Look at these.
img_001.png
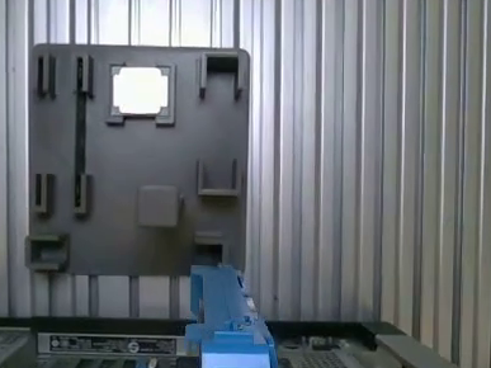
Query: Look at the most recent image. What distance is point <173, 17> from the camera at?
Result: ~48.3 cm
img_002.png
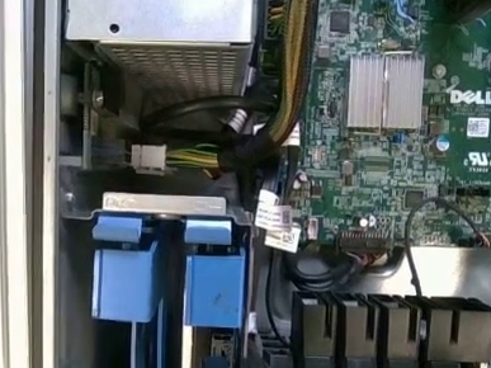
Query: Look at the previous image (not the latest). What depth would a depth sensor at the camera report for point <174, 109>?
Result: ~46.7 cm
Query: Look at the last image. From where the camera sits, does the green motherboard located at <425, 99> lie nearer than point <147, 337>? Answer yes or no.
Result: no
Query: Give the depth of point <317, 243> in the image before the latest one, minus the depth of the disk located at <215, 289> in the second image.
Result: 31.0 cm
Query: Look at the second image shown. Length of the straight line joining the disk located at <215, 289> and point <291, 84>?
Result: ~11.0 cm
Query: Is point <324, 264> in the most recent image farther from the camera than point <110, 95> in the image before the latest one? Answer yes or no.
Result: no
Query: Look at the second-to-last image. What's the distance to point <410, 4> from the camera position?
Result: ~51.0 cm
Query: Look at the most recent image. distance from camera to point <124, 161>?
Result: ~19.3 cm
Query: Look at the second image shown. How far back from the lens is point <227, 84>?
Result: ~24.1 cm
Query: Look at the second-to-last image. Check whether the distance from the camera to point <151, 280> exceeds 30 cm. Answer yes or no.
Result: yes
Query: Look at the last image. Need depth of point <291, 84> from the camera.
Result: ~24.2 cm
